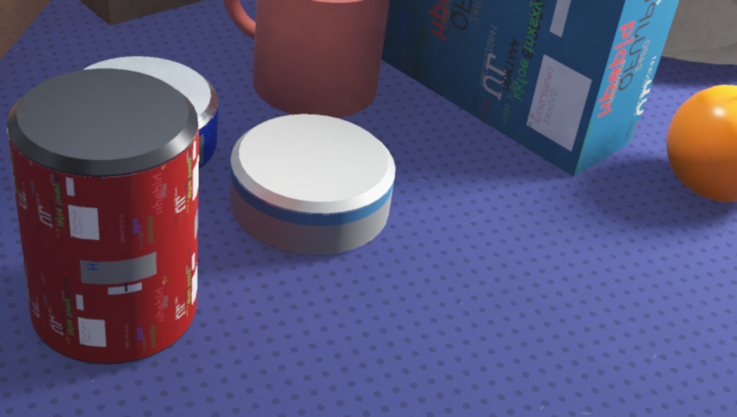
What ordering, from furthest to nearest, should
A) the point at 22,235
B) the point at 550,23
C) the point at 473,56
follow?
the point at 473,56 → the point at 550,23 → the point at 22,235

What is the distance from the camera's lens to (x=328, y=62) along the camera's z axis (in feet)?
1.956

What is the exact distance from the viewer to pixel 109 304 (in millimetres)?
422

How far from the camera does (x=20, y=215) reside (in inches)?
16.33

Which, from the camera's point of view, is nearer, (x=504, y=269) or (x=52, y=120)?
(x=52, y=120)

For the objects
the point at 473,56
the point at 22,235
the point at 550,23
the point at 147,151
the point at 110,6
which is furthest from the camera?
the point at 110,6

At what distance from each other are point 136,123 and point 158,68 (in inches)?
7.24

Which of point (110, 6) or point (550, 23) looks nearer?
point (550, 23)

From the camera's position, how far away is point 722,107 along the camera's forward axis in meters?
0.566

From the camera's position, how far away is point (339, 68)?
601mm

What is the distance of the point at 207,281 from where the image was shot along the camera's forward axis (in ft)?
1.630

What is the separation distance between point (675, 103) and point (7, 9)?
432mm

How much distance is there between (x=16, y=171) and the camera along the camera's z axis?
0.399 meters

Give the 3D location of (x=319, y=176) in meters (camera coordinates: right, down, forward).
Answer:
(-0.025, -0.016, 0.515)

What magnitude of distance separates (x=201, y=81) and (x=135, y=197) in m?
0.192

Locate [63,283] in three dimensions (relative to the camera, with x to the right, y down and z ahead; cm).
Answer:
(-12.4, 3.1, 41.7)

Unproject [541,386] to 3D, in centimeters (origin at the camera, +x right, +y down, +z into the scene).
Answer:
(7.9, 8.1, 46.8)

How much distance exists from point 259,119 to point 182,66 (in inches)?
2.24

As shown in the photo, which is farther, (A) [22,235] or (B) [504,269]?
(B) [504,269]

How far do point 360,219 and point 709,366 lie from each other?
0.182 m

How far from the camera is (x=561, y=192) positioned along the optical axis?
588 millimetres

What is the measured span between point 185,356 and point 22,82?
0.246 meters

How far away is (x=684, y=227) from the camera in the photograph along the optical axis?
0.575 meters
